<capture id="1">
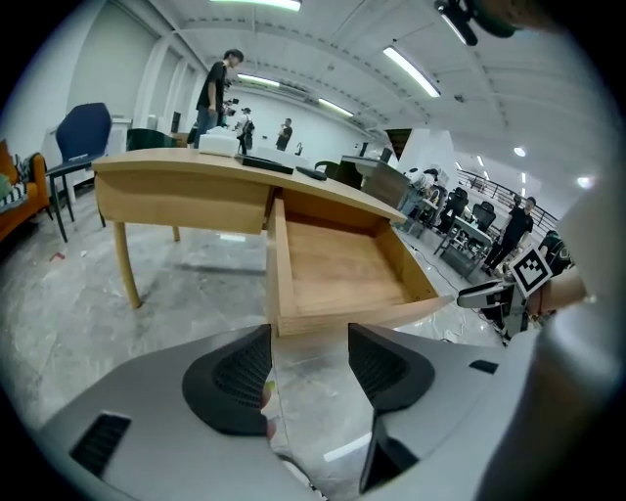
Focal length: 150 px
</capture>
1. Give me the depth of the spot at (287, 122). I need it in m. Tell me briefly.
Looks like 3.48 metres.
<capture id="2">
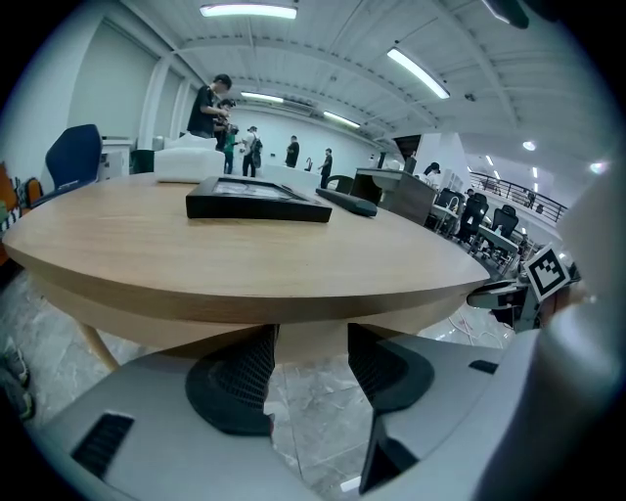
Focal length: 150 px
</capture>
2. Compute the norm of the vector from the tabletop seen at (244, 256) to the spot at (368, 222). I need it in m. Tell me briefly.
~0.18 metres
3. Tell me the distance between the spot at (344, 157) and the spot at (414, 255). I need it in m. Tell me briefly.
5.92 metres or so.
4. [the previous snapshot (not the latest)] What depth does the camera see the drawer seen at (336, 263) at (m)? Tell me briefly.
Roughly 0.30 metres from the viewpoint.
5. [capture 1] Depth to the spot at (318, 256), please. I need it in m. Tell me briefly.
It's about 0.30 metres away.
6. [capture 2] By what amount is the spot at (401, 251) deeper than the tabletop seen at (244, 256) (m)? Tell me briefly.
Roughly 0.06 metres.
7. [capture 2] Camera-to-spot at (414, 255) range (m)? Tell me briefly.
0.12 metres or so.
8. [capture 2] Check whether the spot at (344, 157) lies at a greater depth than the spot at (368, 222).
yes
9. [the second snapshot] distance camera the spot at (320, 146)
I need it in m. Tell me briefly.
About 4.56 metres from the camera.
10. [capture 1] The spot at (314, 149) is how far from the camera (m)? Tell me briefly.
Close to 4.80 metres.
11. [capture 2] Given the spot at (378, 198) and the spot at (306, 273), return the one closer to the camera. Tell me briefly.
The spot at (306, 273) is the nearer one.
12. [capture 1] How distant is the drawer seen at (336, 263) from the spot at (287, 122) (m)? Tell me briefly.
Just about 5.06 metres.
